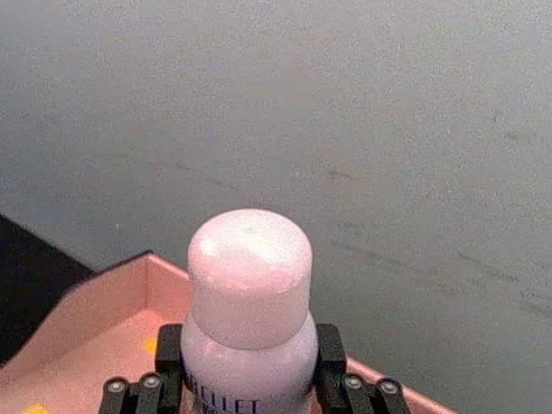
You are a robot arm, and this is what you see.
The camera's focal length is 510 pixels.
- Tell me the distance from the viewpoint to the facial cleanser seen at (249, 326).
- About 132 mm.
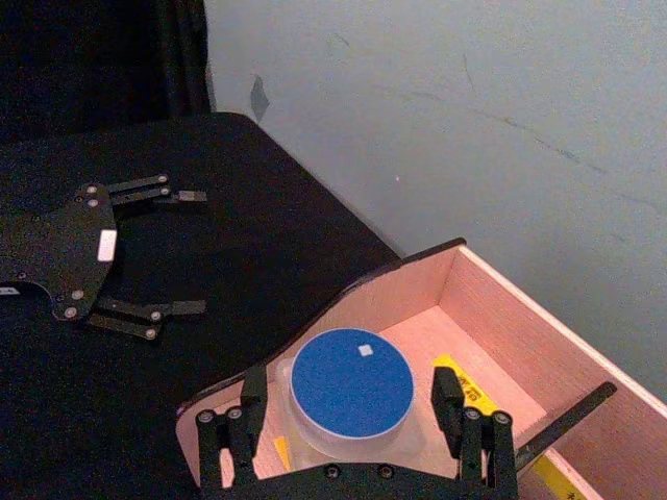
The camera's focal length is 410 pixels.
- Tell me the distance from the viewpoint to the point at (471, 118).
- About 329 mm.
